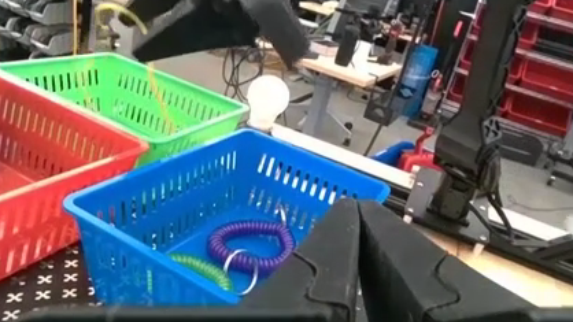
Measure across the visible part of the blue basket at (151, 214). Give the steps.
Physical span ≈ 16.2 cm
Edges: (90, 272), (355, 172)
Span in pixels = √((355 − 90)² + (272 − 172)²) = 283 px
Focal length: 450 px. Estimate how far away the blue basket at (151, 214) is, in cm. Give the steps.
Distance = focal length × physical span / span in pixels = 450 × 16.2 / 283 = 25.8 cm
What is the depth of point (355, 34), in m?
1.96
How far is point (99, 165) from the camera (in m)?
0.23
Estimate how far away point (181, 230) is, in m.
0.27
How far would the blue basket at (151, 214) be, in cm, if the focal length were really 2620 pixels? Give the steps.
Distance = focal length × physical span / span in pixels = 2620 × 16.2 / 283 = 150.0 cm
